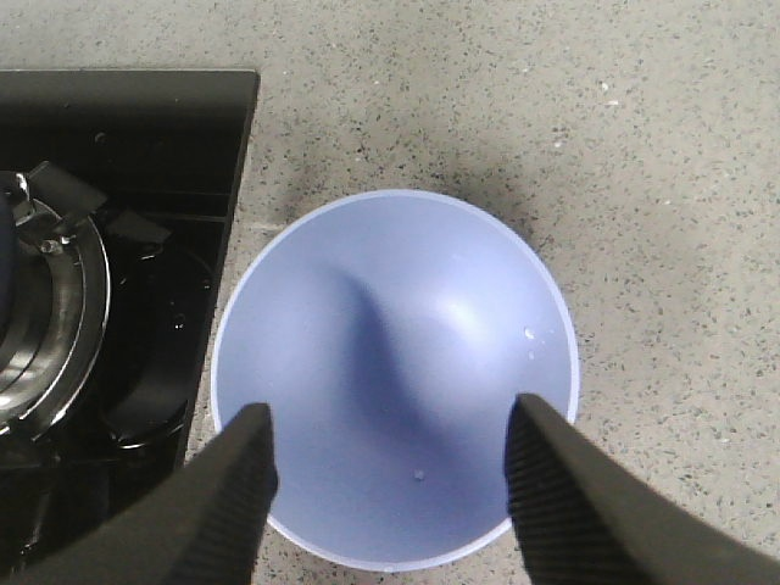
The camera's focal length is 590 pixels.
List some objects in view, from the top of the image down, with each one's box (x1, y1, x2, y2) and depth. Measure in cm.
black gas stove: [0, 71, 257, 576], 36.9 cm
light blue bowl: [211, 190, 579, 572], 30.2 cm

